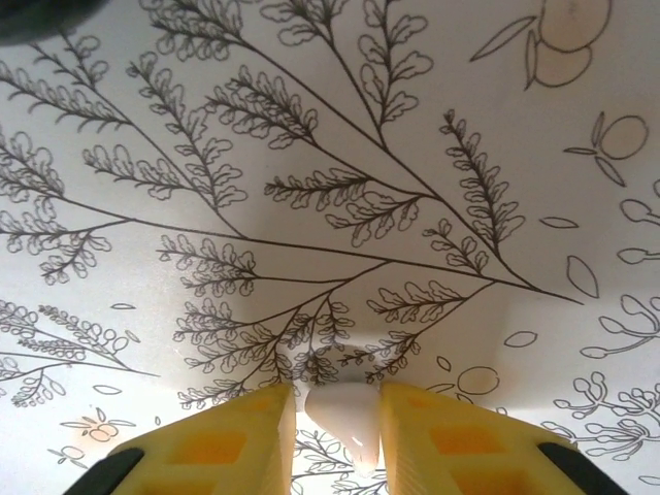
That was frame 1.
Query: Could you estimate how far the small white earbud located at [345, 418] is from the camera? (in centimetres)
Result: 8.7 cm
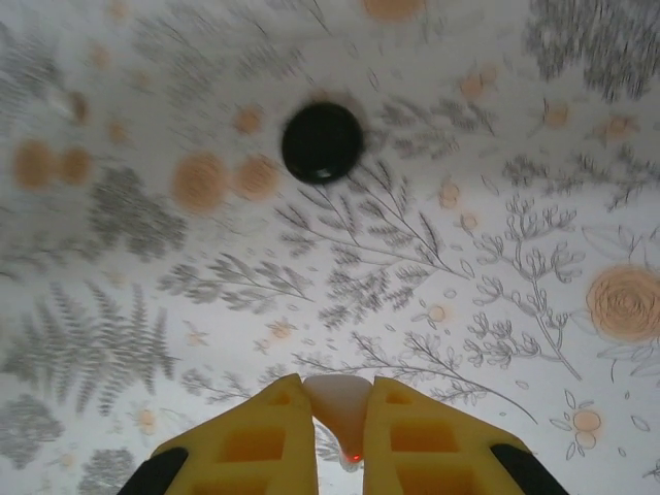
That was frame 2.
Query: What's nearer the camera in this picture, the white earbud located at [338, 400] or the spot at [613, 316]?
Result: The white earbud located at [338, 400]
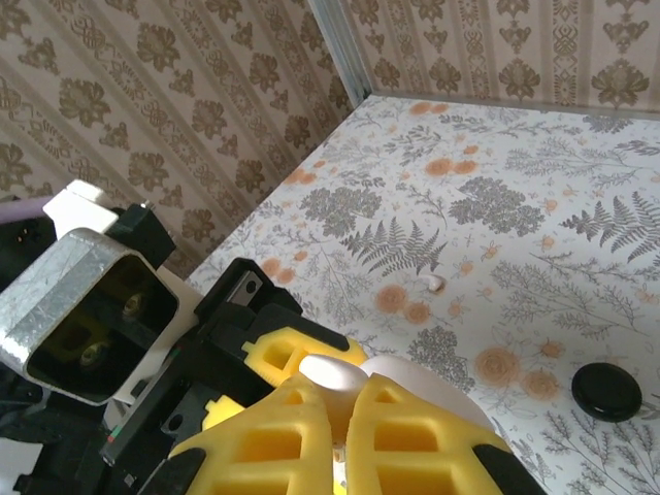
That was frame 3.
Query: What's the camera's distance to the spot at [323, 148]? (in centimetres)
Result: 79.5 cm
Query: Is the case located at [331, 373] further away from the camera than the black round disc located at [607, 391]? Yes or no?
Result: No
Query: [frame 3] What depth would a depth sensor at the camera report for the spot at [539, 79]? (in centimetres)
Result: 62.1 cm
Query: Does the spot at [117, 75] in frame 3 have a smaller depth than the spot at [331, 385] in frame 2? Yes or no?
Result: No
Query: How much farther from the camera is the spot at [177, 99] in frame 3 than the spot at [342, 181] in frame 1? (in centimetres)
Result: 60.2 cm
